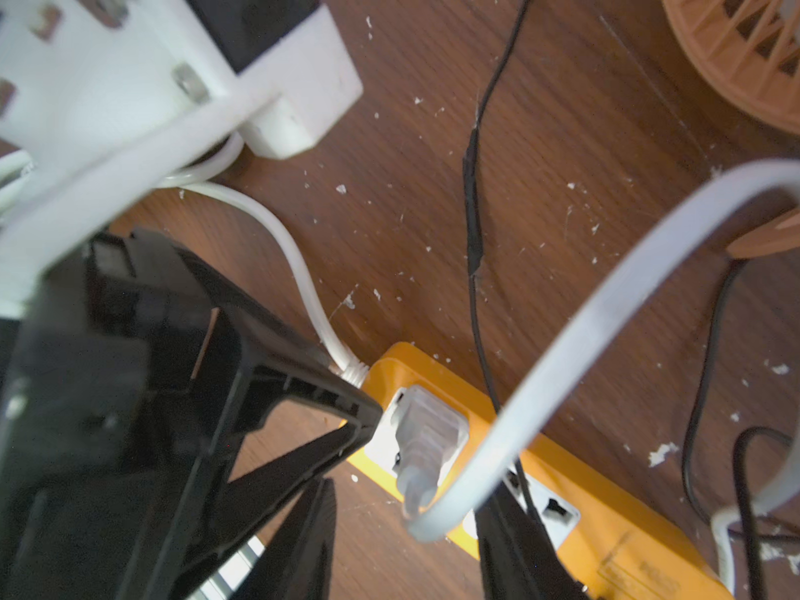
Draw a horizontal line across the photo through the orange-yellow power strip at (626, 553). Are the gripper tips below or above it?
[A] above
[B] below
A
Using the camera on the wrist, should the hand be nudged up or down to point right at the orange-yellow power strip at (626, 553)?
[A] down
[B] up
A
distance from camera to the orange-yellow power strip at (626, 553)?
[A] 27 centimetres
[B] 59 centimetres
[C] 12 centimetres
C
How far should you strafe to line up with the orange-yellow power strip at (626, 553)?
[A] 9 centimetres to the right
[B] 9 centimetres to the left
A
